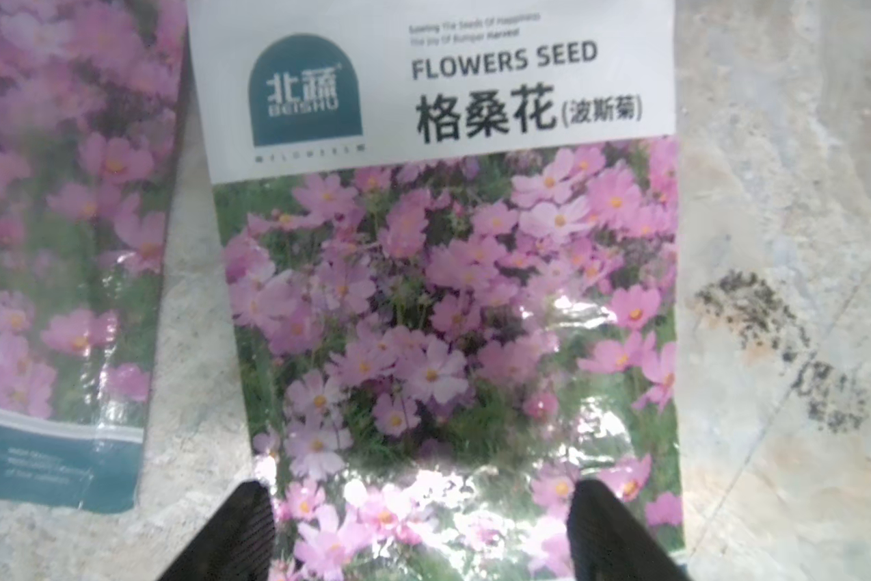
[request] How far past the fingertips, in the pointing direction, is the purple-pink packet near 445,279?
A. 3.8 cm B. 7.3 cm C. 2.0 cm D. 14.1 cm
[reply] A. 3.8 cm
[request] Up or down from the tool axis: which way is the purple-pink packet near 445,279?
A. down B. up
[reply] B. up
